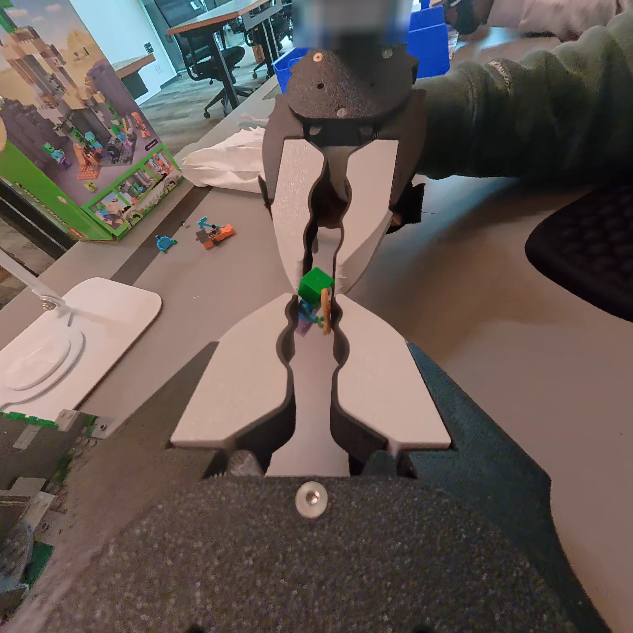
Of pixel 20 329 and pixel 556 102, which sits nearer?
pixel 556 102

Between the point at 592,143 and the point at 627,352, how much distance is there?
0.179 meters

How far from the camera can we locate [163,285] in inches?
12.73

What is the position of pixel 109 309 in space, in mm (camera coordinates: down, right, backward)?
(-9, -242, -311)

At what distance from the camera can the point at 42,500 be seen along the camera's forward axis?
0.631 ft

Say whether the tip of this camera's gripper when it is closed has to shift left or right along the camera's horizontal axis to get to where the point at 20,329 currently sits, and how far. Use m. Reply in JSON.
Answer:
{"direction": "left", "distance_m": 0.365}

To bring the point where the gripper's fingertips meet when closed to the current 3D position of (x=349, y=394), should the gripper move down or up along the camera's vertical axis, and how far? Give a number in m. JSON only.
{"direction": "down", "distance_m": 0.031}

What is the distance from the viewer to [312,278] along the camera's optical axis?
12.3cm

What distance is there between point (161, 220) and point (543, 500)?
0.528 metres

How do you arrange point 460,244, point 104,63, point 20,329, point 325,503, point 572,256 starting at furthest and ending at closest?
point 104,63
point 20,329
point 460,244
point 572,256
point 325,503

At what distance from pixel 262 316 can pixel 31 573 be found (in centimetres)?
23.3

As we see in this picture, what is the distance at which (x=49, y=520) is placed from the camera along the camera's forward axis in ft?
0.602

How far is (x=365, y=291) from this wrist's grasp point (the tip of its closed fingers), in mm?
121

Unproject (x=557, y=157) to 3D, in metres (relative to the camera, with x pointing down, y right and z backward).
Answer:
(-0.142, 0.215, -0.237)

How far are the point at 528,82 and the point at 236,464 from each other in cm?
31.5

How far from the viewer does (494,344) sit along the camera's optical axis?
199 mm

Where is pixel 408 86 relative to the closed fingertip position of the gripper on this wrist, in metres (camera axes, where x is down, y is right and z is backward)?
(-0.116, 0.051, -0.001)

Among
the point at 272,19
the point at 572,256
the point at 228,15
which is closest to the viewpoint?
the point at 572,256

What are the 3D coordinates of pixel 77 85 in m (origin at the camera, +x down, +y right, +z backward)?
(-0.303, -0.313, -0.348)

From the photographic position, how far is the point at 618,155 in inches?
8.95

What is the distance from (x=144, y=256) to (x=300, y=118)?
1.041 feet

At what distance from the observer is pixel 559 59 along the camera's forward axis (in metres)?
0.206

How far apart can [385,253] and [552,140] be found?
162 millimetres

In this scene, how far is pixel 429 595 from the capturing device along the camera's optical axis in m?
0.039

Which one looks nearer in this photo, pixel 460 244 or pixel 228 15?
pixel 460 244

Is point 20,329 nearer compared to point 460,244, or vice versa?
point 460,244

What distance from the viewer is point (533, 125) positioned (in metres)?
0.217
